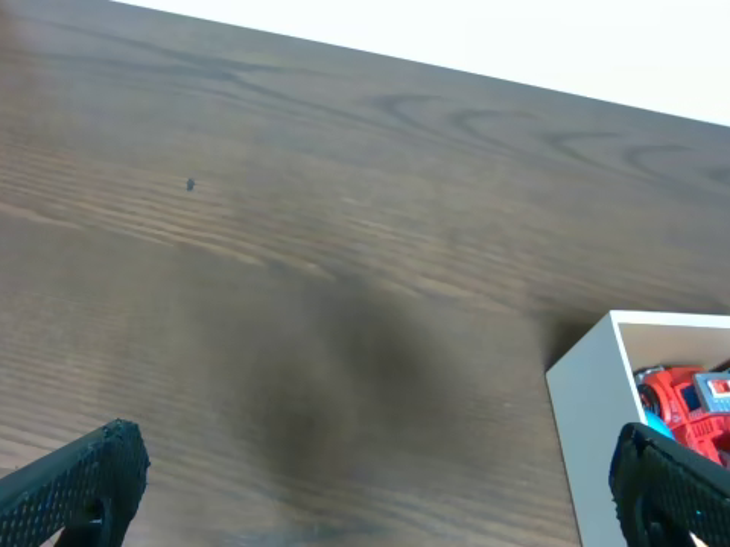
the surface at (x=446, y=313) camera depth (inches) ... 16
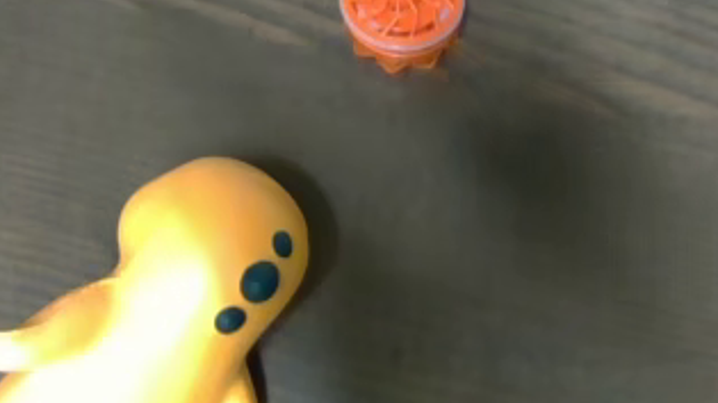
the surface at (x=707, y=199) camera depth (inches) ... 12
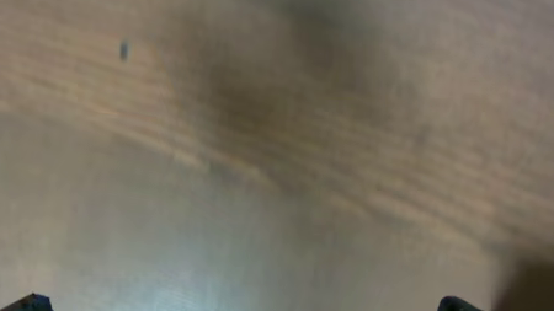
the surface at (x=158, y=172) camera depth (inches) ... 12
